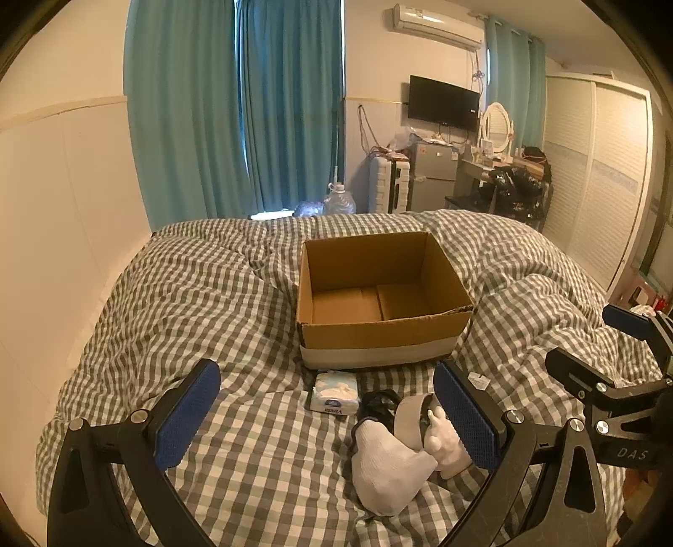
[INFO] range the tissue pack at pixel <335, 391> to the point at <422, 326>: 0.127 metres.
